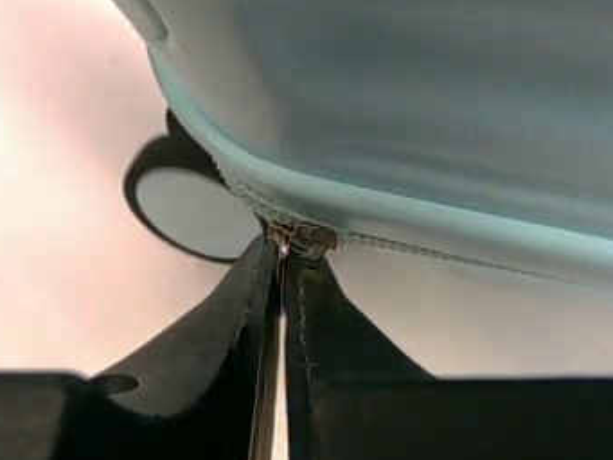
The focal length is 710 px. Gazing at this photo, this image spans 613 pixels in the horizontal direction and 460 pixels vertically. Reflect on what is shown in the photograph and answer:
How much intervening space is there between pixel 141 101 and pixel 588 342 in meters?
0.197

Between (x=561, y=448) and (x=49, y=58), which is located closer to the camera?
(x=561, y=448)

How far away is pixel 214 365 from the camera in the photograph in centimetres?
8.2

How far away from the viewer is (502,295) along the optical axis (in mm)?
243

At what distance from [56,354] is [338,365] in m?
0.226

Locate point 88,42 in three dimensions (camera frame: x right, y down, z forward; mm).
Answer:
(-99, -85, 315)

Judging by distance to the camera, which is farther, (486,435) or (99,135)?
(99,135)

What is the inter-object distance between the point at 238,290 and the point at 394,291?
0.149 meters

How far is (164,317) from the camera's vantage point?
273 millimetres

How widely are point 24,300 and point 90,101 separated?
3.48 inches

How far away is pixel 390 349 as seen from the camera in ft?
0.290

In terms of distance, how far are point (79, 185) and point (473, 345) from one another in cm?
17.1

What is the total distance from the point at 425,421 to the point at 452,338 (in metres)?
0.218

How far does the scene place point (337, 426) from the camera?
0.032 meters

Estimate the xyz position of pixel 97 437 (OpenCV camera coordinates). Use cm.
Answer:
(-1.1, 1.1, 3.8)

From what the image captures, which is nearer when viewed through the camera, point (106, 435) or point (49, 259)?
point (106, 435)

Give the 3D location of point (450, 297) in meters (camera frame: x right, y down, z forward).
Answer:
(0.049, 0.023, 0.247)

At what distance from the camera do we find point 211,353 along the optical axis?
0.086 meters

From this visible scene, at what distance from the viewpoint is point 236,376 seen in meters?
0.081

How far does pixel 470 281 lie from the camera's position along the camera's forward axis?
0.810ft

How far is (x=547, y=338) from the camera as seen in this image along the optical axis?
236 mm
